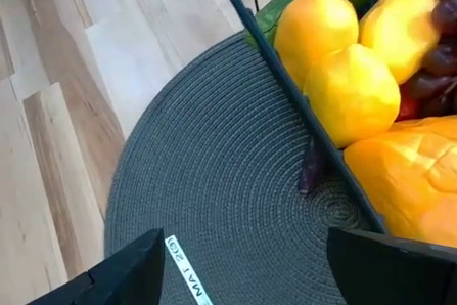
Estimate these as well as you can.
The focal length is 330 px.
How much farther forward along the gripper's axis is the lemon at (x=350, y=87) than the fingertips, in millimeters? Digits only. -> 86
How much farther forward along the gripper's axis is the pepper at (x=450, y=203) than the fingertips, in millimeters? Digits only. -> 36
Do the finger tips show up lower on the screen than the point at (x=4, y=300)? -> no
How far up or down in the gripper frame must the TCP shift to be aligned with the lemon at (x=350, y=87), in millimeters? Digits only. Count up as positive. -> 43
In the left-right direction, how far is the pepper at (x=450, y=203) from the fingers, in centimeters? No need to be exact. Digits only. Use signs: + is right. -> 9
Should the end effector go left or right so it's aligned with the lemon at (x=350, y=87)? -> right
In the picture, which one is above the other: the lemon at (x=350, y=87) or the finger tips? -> the lemon at (x=350, y=87)
